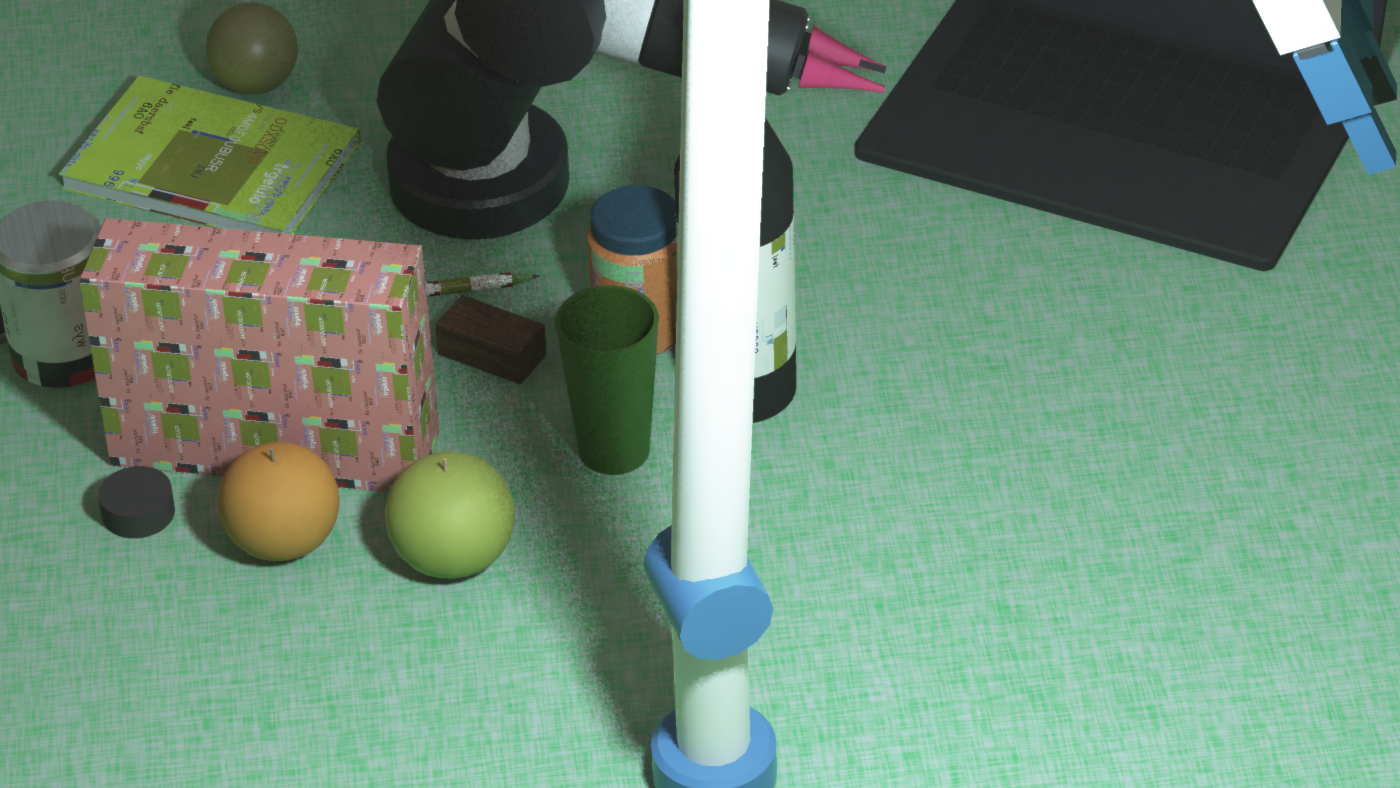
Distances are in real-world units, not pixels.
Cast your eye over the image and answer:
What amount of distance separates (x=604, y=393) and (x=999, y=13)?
55.8 centimetres

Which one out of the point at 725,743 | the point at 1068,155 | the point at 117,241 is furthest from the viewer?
the point at 1068,155

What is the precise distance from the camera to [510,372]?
2776 mm

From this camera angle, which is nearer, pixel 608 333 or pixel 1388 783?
pixel 1388 783

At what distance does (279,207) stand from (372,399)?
0.30 metres

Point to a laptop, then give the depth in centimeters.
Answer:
(1118,119), 295.4 centimeters

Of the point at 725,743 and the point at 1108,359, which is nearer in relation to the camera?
the point at 725,743

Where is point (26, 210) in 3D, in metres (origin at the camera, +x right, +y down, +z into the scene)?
(-0.447, -0.122, 2.757)

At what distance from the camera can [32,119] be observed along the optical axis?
300.8 cm

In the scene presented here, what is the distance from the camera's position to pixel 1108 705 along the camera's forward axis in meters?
2.55

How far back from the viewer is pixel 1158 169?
291.1cm

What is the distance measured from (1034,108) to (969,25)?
4.29 inches

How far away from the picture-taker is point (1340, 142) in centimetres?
293.0

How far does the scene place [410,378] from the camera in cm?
264.0

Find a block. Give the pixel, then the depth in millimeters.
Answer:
(491, 339), 2770 millimeters

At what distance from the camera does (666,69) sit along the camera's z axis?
8.992ft

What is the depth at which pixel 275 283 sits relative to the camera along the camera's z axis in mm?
2613

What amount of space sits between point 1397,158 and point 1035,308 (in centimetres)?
30.6

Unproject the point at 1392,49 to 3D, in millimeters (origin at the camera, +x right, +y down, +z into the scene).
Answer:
(504, -251, 3025)
